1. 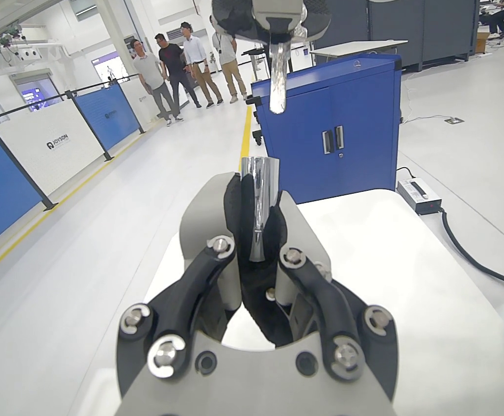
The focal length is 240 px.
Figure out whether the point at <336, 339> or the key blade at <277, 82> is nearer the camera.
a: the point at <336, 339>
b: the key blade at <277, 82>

a

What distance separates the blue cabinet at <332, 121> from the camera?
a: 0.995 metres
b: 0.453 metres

a

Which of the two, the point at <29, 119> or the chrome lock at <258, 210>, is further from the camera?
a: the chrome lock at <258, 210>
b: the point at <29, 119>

b

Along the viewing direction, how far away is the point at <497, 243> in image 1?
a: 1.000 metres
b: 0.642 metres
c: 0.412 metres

a

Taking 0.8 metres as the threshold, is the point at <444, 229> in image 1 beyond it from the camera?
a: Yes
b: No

a

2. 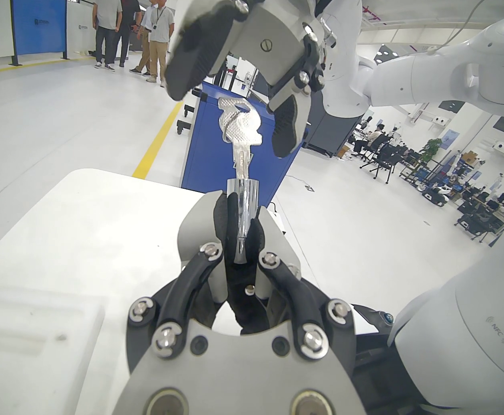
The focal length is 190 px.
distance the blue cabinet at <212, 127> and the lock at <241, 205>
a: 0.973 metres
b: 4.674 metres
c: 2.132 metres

a

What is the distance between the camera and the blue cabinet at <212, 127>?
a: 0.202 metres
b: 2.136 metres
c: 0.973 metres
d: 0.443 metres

c

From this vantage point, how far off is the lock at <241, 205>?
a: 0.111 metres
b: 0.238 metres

a

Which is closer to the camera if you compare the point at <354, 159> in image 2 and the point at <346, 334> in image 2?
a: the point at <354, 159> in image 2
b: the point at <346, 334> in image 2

b

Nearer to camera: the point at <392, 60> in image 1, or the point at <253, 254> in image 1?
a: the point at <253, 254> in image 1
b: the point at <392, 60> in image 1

a

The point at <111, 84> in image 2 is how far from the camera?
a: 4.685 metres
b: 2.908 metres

b

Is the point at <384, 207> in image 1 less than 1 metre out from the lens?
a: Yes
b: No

a

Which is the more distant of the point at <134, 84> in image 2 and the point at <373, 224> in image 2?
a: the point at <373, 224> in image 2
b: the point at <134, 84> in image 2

b

